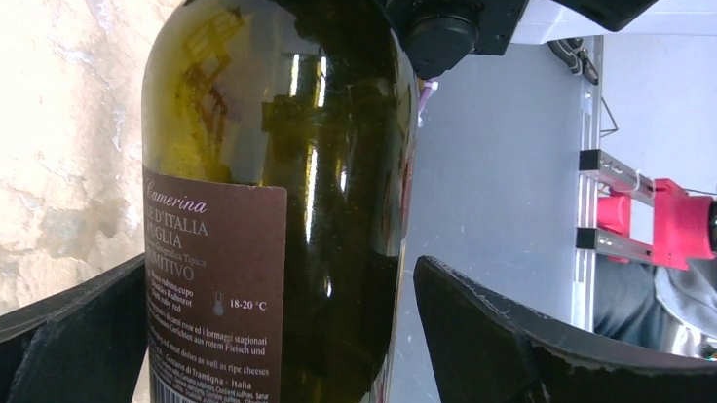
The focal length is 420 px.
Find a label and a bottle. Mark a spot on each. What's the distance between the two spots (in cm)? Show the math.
Label: at (216, 224), depth ≈ 8.9 cm
Bottle: at (279, 98), depth ≈ 8.5 cm
Difference in the image plane ≈ 2.9 cm
Depth difference = 8.9 - 8.5 = 0.4 cm
Distance = √(difference in the image plane² + depth difference²) = √(2.9² + 0.4²) = 2.9 cm
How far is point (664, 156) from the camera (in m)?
1.51
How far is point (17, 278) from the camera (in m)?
0.20
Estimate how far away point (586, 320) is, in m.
0.59
